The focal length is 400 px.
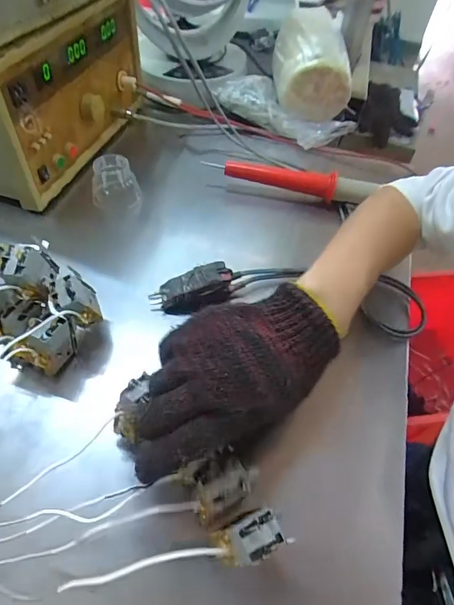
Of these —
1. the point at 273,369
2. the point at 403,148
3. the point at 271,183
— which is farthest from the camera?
the point at 403,148

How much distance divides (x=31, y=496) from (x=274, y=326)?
8.66 inches

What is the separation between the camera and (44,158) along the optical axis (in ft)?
1.595

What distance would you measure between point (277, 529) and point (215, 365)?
11.6 cm

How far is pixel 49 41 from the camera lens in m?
0.452

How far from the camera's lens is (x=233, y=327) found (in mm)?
282

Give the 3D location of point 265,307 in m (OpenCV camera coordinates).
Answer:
(0.029, 0.004, 0.304)

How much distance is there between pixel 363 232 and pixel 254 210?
224 millimetres

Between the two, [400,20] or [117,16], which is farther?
[400,20]

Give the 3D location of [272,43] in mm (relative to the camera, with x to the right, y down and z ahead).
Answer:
(98, -564, 870)

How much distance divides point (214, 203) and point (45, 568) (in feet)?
1.452

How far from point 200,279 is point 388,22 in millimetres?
1235

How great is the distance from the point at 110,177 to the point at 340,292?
12.79 inches

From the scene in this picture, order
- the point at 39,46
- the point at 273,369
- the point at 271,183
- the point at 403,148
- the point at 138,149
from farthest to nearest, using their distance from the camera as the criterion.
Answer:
the point at 403,148
the point at 138,149
the point at 271,183
the point at 39,46
the point at 273,369

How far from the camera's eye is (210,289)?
16.20 inches

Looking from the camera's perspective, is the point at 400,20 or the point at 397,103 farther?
the point at 400,20

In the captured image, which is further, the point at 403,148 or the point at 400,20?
the point at 400,20

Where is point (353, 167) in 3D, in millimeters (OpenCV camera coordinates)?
(209, -225, 667)

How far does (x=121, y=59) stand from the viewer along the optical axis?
607 millimetres

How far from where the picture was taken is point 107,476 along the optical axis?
1.068 feet

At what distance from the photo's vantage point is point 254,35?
2.876 feet

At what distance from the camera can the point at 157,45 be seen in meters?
0.655

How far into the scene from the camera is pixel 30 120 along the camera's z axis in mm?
441
